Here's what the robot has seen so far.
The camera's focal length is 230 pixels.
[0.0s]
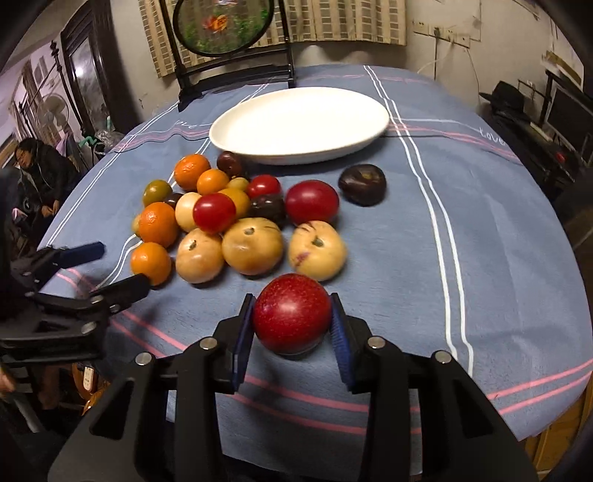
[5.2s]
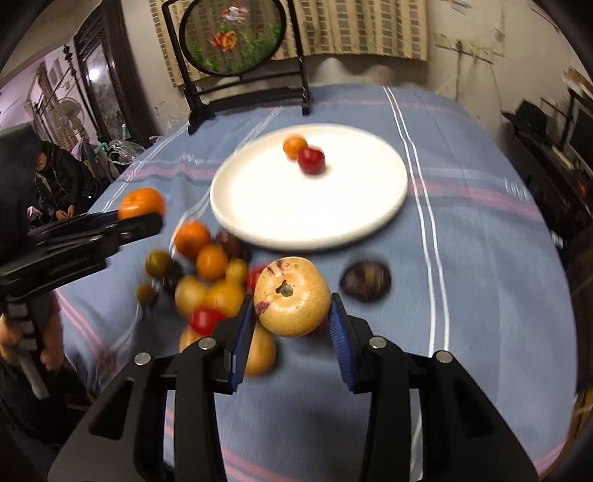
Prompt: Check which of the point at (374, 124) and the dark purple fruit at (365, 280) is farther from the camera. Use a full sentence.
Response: Of the point at (374, 124) and the dark purple fruit at (365, 280), the one farther from the camera is the point at (374, 124).

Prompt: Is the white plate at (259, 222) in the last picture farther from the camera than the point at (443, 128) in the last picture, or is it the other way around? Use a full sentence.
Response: Of the two, the white plate at (259, 222) in the last picture and the point at (443, 128) in the last picture, the farther is the point at (443, 128) in the last picture.

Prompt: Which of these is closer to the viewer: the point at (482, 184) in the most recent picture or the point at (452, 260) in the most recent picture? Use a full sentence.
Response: Of the point at (452, 260) in the most recent picture and the point at (482, 184) in the most recent picture, the one nearer the lens is the point at (452, 260) in the most recent picture.

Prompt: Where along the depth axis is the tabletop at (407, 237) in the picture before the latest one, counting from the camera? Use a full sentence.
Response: The distance from the camera to the tabletop at (407, 237) in the picture before the latest one is 17.1 cm.

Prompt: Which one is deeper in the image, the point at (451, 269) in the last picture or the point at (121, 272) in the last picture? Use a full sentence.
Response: As for the point at (121, 272) in the last picture and the point at (451, 269) in the last picture, the farther away is the point at (121, 272) in the last picture.

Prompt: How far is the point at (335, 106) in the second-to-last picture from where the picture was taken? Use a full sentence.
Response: The point at (335, 106) in the second-to-last picture appears at a camera distance of 33.0 cm.

